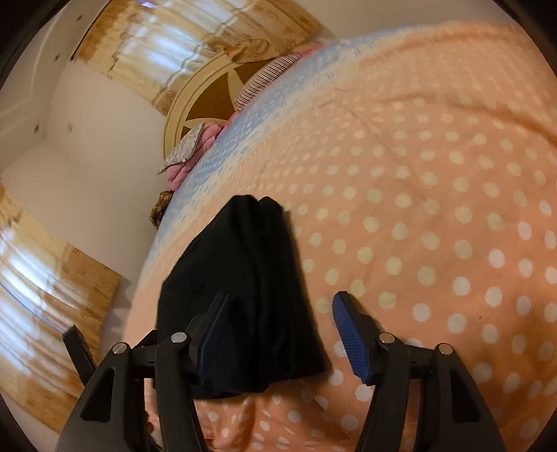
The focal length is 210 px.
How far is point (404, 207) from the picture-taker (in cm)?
10.2

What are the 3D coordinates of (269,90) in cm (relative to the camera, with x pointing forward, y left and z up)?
(92.2, 5.7, 77.5)

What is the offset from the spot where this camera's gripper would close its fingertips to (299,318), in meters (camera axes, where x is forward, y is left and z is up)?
(-0.011, -0.010, -0.010)

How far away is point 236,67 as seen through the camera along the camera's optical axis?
127.4 centimetres

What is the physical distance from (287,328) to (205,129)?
1573 mm

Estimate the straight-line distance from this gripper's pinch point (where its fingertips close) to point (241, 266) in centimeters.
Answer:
3.2

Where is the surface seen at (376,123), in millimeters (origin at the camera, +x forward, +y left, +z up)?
(138, -75, 91)

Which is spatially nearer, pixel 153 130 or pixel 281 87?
pixel 281 87

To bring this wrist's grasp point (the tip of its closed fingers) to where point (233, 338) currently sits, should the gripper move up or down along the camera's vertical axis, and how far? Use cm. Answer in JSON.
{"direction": "down", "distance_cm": 2.2}

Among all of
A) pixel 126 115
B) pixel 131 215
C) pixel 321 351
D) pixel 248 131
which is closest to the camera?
pixel 321 351

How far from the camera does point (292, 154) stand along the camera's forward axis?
220 mm

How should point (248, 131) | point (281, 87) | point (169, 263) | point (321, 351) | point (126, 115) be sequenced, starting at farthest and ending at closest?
point (126, 115) → point (281, 87) → point (248, 131) → point (169, 263) → point (321, 351)

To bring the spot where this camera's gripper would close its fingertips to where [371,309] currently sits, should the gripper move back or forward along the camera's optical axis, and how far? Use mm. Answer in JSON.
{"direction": "back", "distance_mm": 35}

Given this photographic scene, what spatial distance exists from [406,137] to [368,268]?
9.2cm

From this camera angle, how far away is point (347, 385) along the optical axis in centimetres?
8.4

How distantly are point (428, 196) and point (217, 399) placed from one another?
8.22 inches

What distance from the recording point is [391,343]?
0.221 ft

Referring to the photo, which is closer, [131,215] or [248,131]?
[248,131]

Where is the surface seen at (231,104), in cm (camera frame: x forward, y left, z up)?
(149.4, 40.6, 112.0)

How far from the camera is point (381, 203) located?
114 millimetres

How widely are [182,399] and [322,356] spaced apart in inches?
3.16

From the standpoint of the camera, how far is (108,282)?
1.343 meters

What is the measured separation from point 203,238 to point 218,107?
179.1cm

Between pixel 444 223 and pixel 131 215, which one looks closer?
pixel 444 223

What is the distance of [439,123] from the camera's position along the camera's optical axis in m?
0.095

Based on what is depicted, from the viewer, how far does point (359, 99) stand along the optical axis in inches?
6.89

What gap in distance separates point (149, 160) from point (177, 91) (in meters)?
0.752
